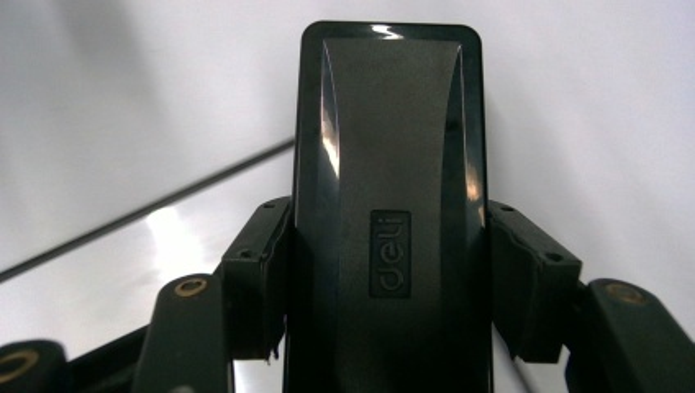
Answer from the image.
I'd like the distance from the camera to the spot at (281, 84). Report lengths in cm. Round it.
13 cm
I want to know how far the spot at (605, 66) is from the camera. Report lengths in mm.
136 mm
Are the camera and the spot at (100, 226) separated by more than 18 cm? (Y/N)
N
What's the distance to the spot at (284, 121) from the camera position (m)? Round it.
0.13 m
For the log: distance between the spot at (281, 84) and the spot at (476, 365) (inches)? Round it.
4 in
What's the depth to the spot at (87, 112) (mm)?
126 mm
